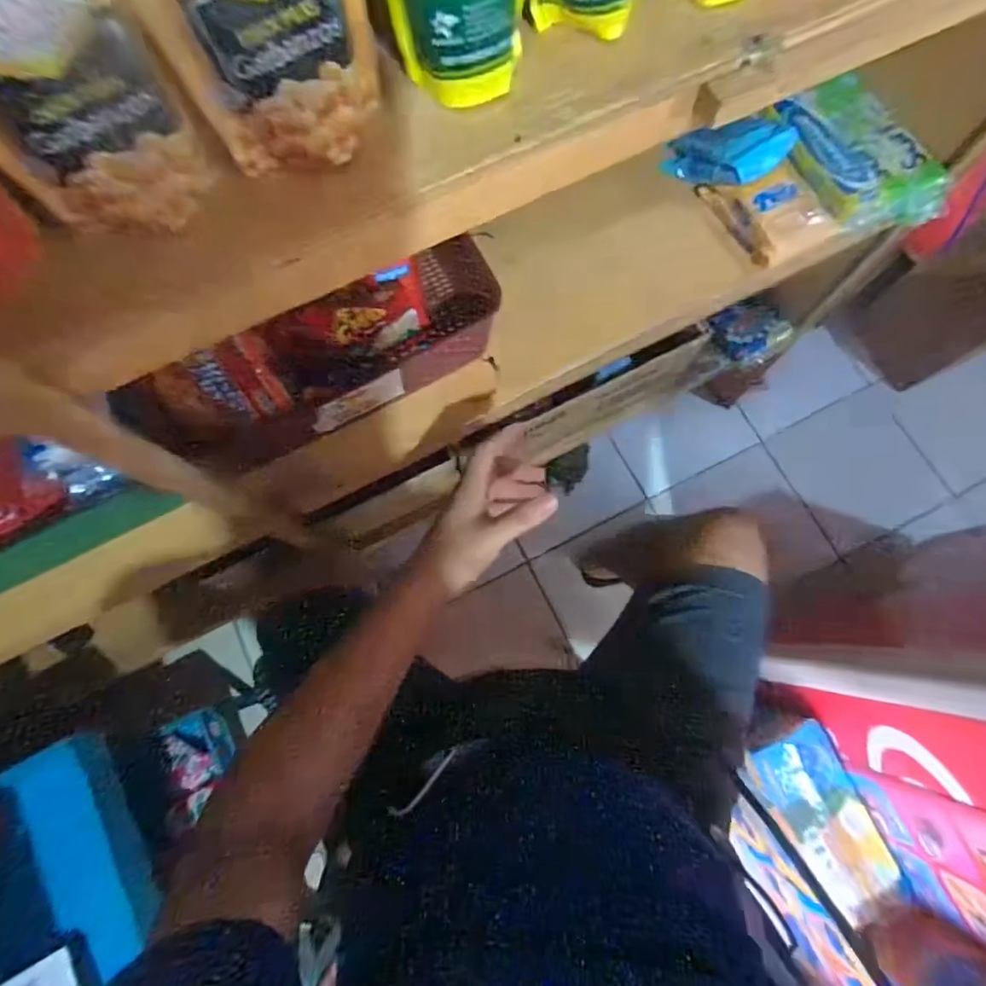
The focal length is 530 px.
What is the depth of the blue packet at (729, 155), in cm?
60.2
